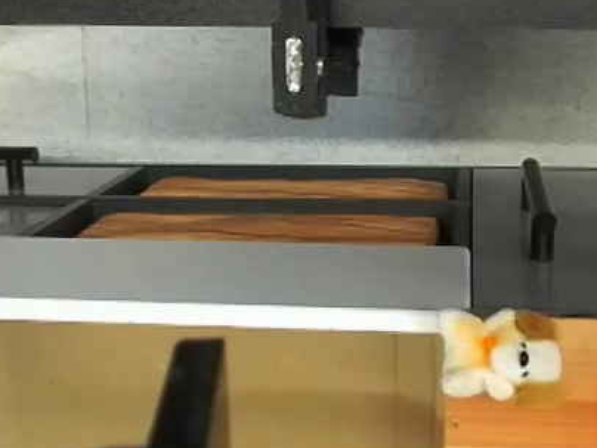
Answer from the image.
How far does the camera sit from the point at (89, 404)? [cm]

It's about 75.6 centimeters away.

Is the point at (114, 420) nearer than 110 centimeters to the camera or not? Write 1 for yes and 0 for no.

1

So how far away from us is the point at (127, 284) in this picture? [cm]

I'd estimate 67.9 centimeters.

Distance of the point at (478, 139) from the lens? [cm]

It's about 111.6 centimeters away.

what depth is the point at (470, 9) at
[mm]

425 millimeters or so.

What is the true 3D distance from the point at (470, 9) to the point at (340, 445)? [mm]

Straight line: 397 millimeters.

